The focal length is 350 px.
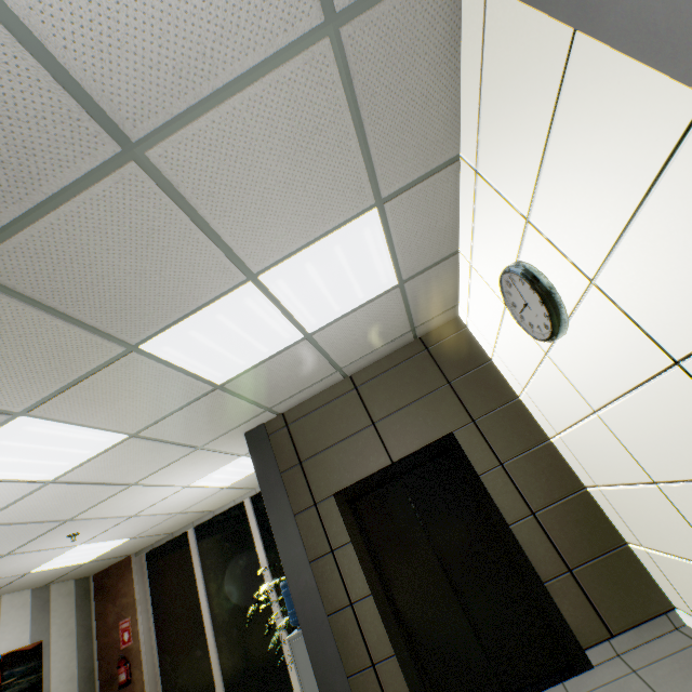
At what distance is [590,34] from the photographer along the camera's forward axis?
1088mm

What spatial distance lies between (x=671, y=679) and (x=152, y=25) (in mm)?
4541

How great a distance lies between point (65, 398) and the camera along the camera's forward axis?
259cm

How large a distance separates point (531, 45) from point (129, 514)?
664 centimetres

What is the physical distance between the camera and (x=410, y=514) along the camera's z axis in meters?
3.73

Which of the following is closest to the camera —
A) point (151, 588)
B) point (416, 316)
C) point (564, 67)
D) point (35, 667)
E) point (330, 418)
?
point (564, 67)

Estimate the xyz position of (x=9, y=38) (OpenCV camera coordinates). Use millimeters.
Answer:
(-1091, -997, 1121)

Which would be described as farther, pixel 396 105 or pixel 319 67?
pixel 396 105

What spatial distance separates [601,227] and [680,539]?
2.14 metres

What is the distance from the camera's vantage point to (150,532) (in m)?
6.47

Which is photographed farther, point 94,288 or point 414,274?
point 414,274

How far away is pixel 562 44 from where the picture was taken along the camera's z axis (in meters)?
1.23

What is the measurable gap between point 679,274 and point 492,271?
4.95 ft

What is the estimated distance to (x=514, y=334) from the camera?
2988mm

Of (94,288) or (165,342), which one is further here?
(165,342)

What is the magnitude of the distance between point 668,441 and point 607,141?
155cm

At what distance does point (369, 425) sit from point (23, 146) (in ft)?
11.8

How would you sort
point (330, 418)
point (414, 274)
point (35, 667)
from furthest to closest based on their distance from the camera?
1. point (35, 667)
2. point (330, 418)
3. point (414, 274)

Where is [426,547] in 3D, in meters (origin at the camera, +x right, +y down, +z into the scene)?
(0.83, 2.08, 3.57)

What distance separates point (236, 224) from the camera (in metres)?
2.00

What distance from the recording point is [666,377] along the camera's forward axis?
1.59 meters

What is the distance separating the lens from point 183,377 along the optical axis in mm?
2992

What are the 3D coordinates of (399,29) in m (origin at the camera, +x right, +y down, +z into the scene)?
(0.24, -1.42, 1.55)
